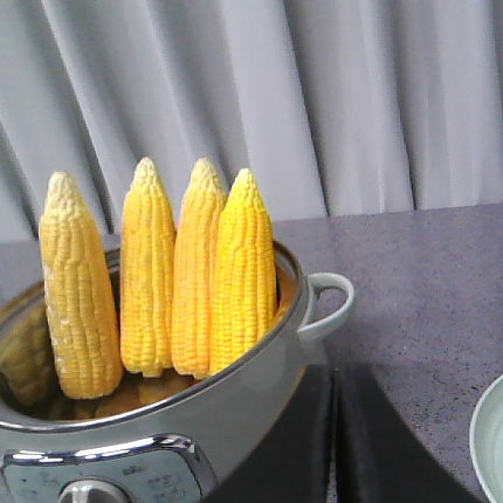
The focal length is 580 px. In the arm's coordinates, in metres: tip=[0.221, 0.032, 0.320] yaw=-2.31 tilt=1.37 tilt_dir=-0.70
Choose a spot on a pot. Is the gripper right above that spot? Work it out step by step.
Pot: pixel (96, 484)
Spot straight below the gripper: below the image
Offset right in the image ≈ -0.159 m
Offset up in the image ≈ 0.121 m
Image right, in the arm's axes = (cos(yaw), sin(yaw)) = (cos(-2.31), sin(-2.31)) = (-0.674, -0.739)
Image up, in the arm's axes = (-sin(yaw), cos(yaw)) = (0.739, -0.674)
Move = offset right × image right + offset up × image up = -0.159 × (-0.674, -0.739) + 0.121 × (0.739, -0.674) = (0.197, 0.036) m
Goal = tip + move = (0.221, 0.032) + (0.197, 0.036) = (0.418, 0.068) m
Distance to move = √(0.197² + 0.036²) = 0.200 m
Lined up (within 0.02 m)? 0.200 ≥ 0.02, so no
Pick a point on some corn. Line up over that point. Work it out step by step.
Corn: pixel (81, 309)
Spot straight below the gripper: below the image
Offset right in the image ≈ -0.215 m
Offset up in the image ≈ 0.265 m
Image right, in the arm's axes = (cos(yaw), sin(yaw)) = (cos(-2.31), sin(-2.31)) = (-0.674, -0.739)
Image up, in the arm's axes = (-sin(yaw), cos(yaw)) = (0.739, -0.674)
Move = offset right × image right + offset up × image up = -0.215 × (-0.674, -0.739) + 0.265 × (0.739, -0.674) = (0.341, -0.020) m
Goal = tip + move = (0.221, 0.032) + (0.341, -0.020) = (0.562, 0.012) m
Distance to move = √(0.341² + (-0.020)²) = 0.342 m
Already lined up (within 0.02 m)? 0.342 ≥ 0.02, so no
